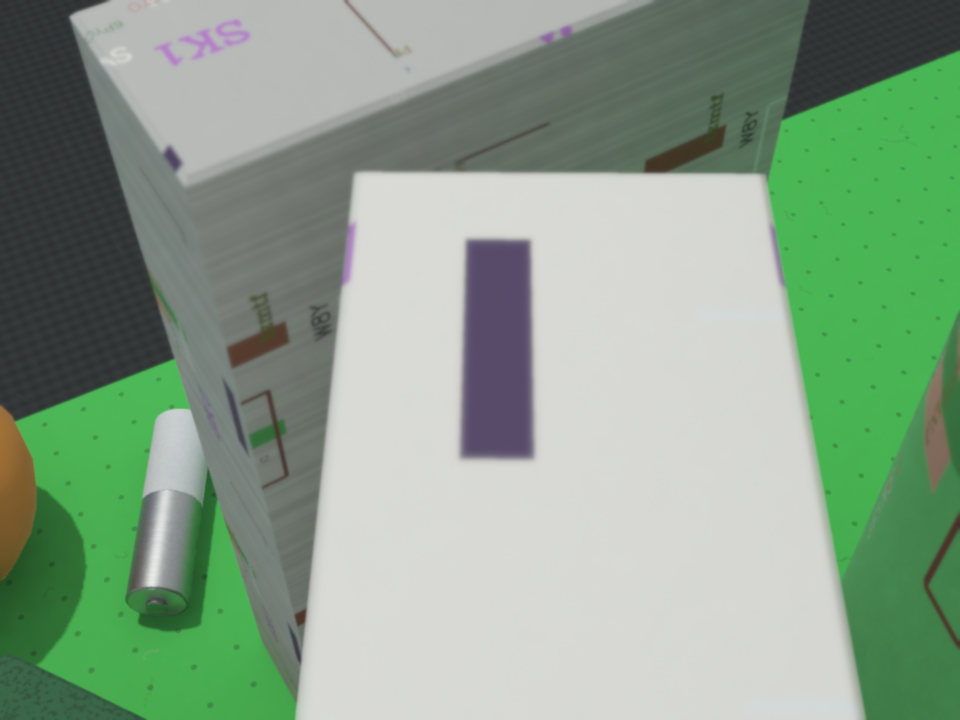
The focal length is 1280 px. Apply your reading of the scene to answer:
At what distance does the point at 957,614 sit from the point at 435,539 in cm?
9.1

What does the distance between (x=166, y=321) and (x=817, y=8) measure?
1.643 metres

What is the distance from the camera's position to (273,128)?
14.4 centimetres

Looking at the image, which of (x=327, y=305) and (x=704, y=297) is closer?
(x=704, y=297)

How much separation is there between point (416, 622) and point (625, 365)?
30 millimetres

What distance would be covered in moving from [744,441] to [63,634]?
0.752 feet

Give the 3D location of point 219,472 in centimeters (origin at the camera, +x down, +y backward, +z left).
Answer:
(2.0, -22.4, 4.6)

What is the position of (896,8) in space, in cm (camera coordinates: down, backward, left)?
(-46.6, -169.6, -55.2)

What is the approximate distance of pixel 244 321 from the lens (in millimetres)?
159

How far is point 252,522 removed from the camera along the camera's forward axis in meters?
0.213

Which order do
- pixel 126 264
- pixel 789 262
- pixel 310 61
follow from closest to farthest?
pixel 310 61
pixel 789 262
pixel 126 264

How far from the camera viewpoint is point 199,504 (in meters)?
0.305

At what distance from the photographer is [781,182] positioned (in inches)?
15.19

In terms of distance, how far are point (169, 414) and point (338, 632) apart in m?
0.231

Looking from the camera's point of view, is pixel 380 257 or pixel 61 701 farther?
pixel 61 701

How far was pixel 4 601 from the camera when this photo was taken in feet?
0.982

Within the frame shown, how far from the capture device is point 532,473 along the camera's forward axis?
4.07 inches

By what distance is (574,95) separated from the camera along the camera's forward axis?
6.45 inches

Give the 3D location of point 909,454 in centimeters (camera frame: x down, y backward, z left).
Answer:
(1.3, -17.8, -6.0)

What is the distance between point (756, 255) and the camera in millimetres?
118

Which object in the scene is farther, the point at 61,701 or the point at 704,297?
the point at 61,701

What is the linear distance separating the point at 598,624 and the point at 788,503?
19 millimetres

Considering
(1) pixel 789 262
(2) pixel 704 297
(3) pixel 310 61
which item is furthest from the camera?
(1) pixel 789 262
